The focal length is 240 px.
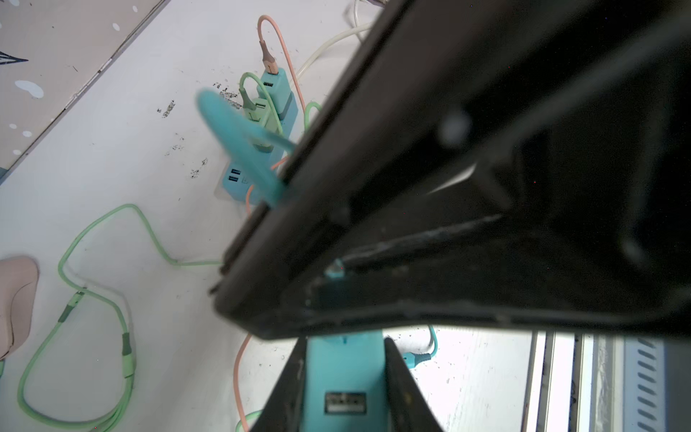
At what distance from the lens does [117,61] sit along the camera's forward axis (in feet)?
1.340

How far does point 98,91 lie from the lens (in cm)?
38.7

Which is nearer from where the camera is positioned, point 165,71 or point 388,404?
point 388,404

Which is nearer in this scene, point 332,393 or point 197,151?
point 332,393

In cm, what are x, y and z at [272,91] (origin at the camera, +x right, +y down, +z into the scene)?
(-8.5, -13.4, 29.0)

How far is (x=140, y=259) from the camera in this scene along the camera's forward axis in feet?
0.986

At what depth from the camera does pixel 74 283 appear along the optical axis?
29.1cm

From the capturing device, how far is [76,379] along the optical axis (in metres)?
0.259

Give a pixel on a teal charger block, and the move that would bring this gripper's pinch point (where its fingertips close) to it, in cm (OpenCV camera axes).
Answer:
(344,377), offset (0.0, -0.3, -2.1)

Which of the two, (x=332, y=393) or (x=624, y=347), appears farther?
(x=624, y=347)

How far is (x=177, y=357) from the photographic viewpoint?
0.266 metres

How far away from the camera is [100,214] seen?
0.320 metres

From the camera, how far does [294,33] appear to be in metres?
0.429

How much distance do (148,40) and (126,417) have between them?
0.522 meters

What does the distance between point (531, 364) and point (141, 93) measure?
0.635 metres

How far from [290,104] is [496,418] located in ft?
1.381

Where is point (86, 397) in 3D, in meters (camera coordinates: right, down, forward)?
(-0.270, 0.183, 0.254)

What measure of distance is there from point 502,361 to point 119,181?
0.525m
